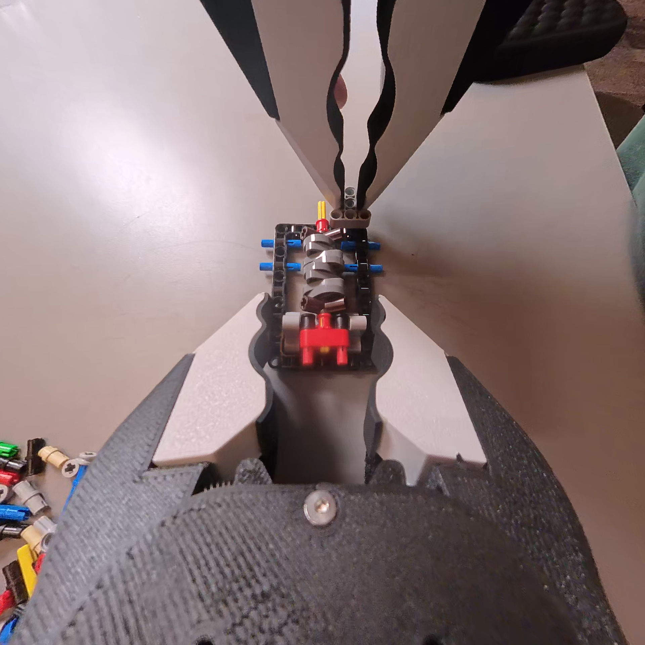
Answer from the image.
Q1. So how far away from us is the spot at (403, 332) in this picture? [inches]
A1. 4.1 inches.

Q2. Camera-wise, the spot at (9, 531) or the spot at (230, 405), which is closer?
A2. The spot at (230, 405).

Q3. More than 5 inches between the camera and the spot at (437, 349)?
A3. No.

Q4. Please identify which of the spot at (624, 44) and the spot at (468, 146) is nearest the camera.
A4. The spot at (468, 146).

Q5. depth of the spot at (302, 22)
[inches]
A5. 3.0 inches.

